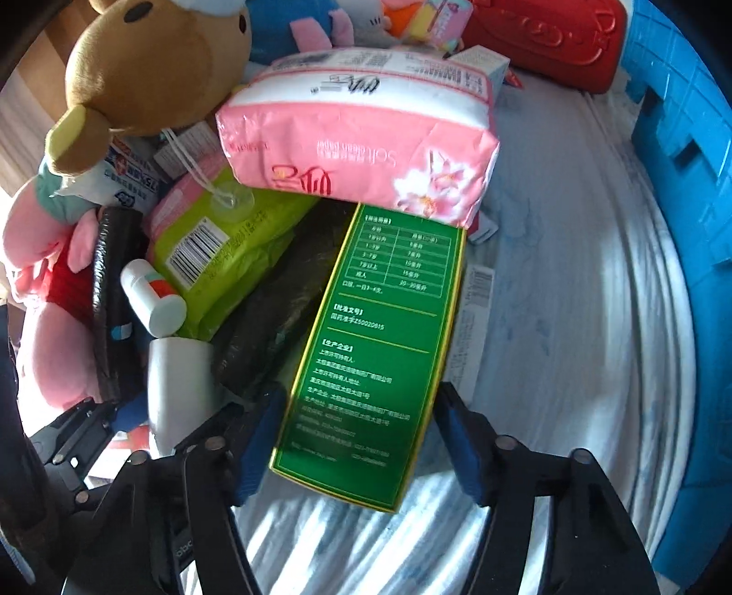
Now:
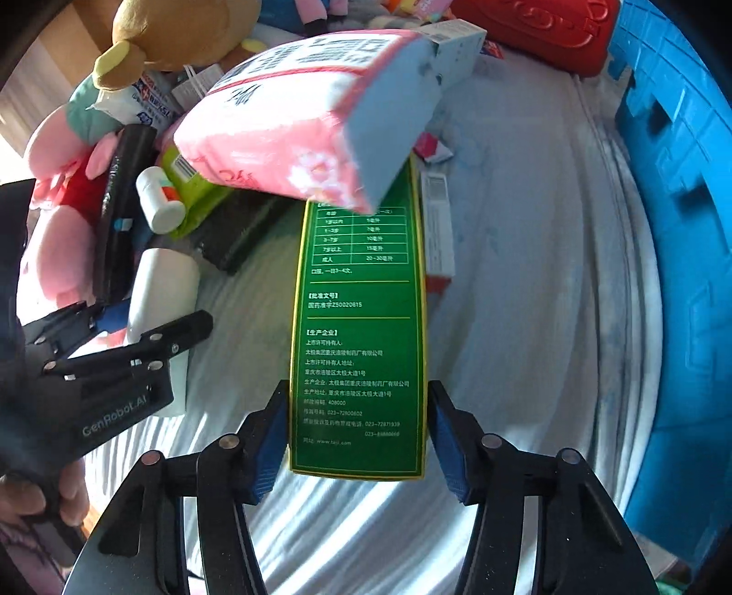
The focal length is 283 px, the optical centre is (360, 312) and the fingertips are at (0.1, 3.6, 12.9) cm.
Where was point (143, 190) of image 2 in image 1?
[131, 286]
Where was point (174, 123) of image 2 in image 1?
[163, 199]
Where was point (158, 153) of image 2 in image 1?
[148, 240]
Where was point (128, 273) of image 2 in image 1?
[138, 380]
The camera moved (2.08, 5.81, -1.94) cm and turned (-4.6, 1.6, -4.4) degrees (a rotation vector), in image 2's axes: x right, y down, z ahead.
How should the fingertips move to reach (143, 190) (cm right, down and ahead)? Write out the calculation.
Same point in image 1: (131, 286)
Lens distortion: too large to triangulate
Depth ≈ 14.2 cm
Right of the camera ≈ -15.4 cm
Down from the camera ≈ -8.7 cm
From the fingertips = (right, down, depth) − fingertips = (-15.4, -8.7, 14.2) − (0.1, 3.6, 12.9) = (-15.5, -12.3, 1.3) cm
Is that point where the fingertips would close? no
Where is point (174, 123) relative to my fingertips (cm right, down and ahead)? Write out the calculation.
Same point in image 1: (163, 199)
Lens distortion: too large to triangulate
Depth ≈ 15.4 cm
Right of the camera ≈ -15.2 cm
Down from the camera ≈ -15.4 cm
From the fingertips = (right, down, depth) − fingertips = (-15.2, -15.4, 15.4) − (0.1, 3.6, 12.9) = (-15.3, -19.0, 2.5) cm
Is that point where the fingertips would close? no
